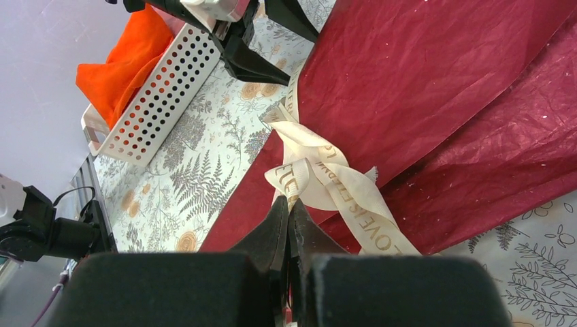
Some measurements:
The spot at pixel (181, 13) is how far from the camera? roughly 28.7 cm
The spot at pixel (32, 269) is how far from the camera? roughly 63.8 cm
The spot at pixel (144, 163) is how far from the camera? roughly 51.3 cm
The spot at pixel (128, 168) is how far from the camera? roughly 56.8 cm
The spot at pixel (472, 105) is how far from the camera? roughly 17.6 cm
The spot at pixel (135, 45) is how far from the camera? roughly 47.3 cm
